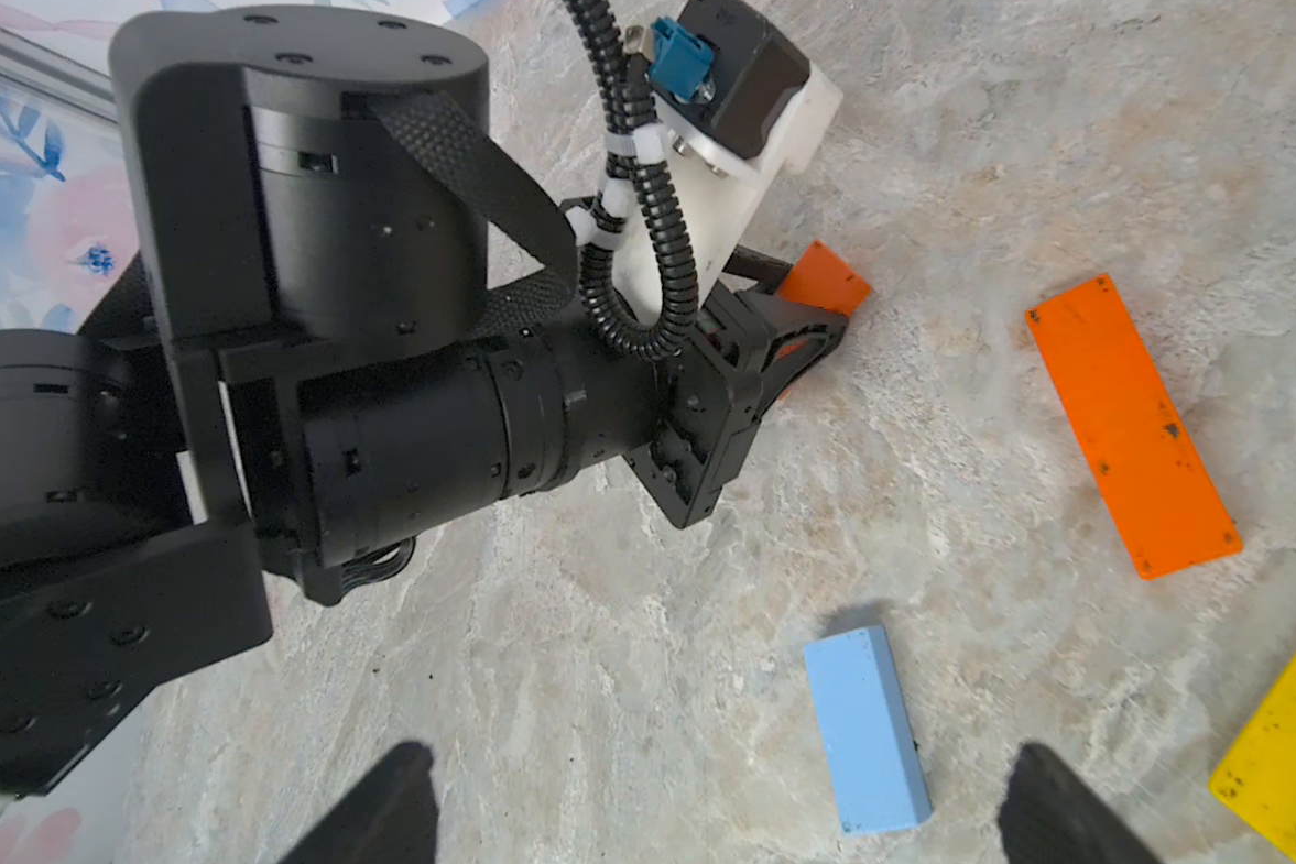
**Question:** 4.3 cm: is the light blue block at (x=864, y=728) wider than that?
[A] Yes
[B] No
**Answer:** [B] No

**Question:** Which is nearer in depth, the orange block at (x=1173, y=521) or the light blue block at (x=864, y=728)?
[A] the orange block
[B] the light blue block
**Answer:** [A] the orange block

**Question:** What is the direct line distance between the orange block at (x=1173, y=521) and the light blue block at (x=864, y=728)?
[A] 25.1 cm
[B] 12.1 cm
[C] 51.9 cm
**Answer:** [B] 12.1 cm

